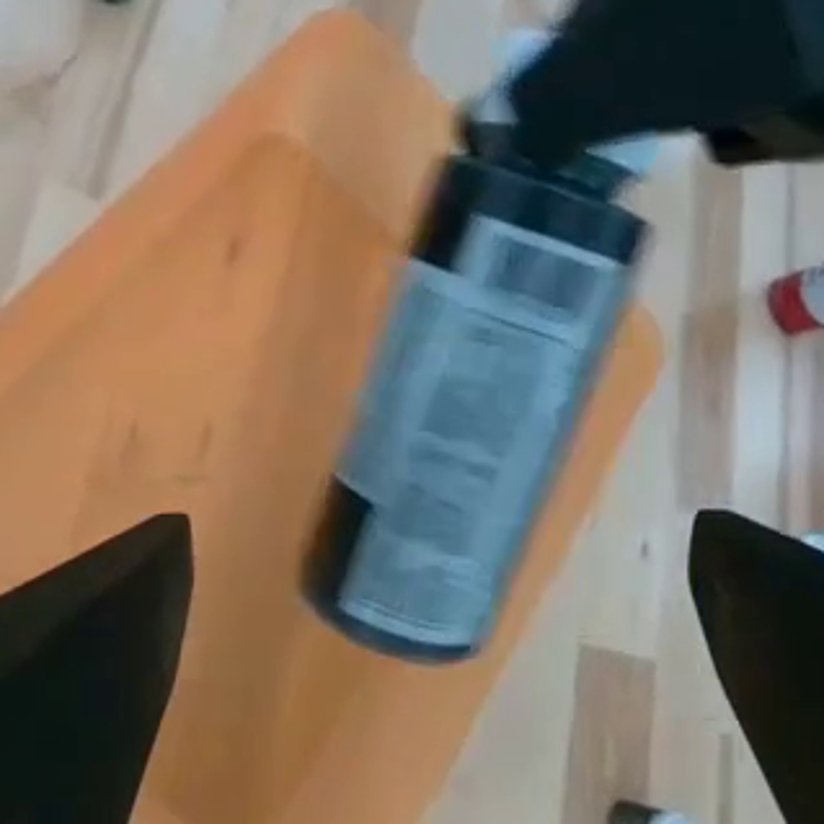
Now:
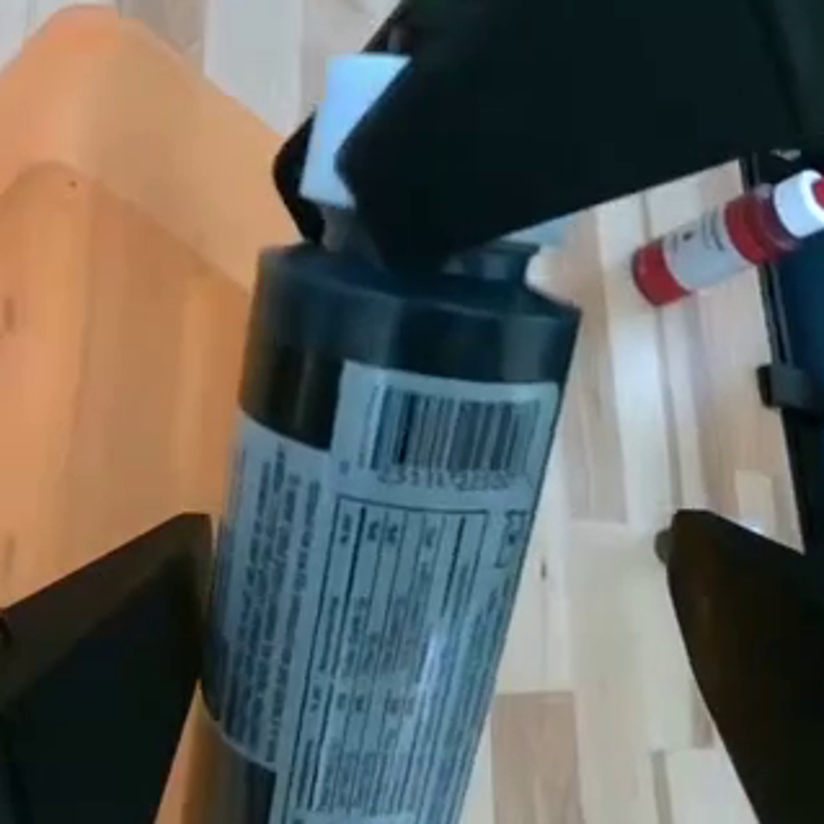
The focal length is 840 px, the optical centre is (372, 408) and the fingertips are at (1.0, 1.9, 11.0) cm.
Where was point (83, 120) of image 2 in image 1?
[315, 103]
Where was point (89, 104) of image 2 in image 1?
[321, 91]
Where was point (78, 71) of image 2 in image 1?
[322, 62]
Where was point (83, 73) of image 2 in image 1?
[325, 64]
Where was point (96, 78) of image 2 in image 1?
[332, 70]
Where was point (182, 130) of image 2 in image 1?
[388, 115]
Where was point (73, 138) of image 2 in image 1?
[304, 118]
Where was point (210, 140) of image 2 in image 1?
[409, 125]
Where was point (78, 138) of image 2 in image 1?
[307, 118]
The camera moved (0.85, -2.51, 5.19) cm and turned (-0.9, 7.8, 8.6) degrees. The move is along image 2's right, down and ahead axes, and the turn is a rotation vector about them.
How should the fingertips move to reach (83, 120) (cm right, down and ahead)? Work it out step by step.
Match in image 1: (315, 103)
Lens distortion: small
Without the rotation = (315, 103) rotated by (0.9, -7.8, -8.6) degrees = (150, 102)
Parallax in x = 150 - 83 = 67 px
Pixels from centre = 150 - 372 = -222 px
Depth = (focal length * move right - pixels from centre * move ahead) / parallax = (840 * 0.85 - (-222) * 5.19) / 67 = (714 - (-1152.18)) / 67 = 1866.18 / 67 = 27.9 cm
Right of the camera = (x - centre x) * depth / focal length = (83 - 372) * 27.9 / 840 = -9.6 cm
Down from the camera = (y - centre y) * depth / focal length = (120 - 408) * 27.9 / 840 = -9.6 cm
Offset = (right, down, depth) - fingertips = (-9.6, -9.6, 27.9) - (1.0, 1.9, 11.0) = (-10.6, -11.5, 16.9) cm
Between the fingers? no
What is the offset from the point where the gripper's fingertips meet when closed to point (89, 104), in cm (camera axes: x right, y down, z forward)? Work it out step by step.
Match in image 1: (321, 91)
Lens distortion: small
Without the rotation = (321, 91) rotated by (0.9, -7.8, -8.6) degrees = (155, 89)
Parallax in x = 155 - 89 = 66 px
Pixels from centre = 155 - 372 = -217 px
Depth = (focal length * move right - pixels from centre * move ahead) / parallax = (840 * 0.85 - (-217) * 5.19) / 66 = (714 - (-1126.23)) / 66 = 1840.23 / 66 = 27.9 cm
Right of the camera = (x - centre x) * depth / focal length = (89 - 372) * 27.9 / 840 = -9.4 cm
Down from the camera = (y - centre y) * depth / focal length = (104 - 408) * 27.9 / 840 = -10.1 cm
Offset = (right, down, depth) - fingertips = (-9.4, -10.1, 27.9) - (1.0, 1.9, 11.0) = (-10.4, -12.0, 16.9) cm
Between the fingers? no
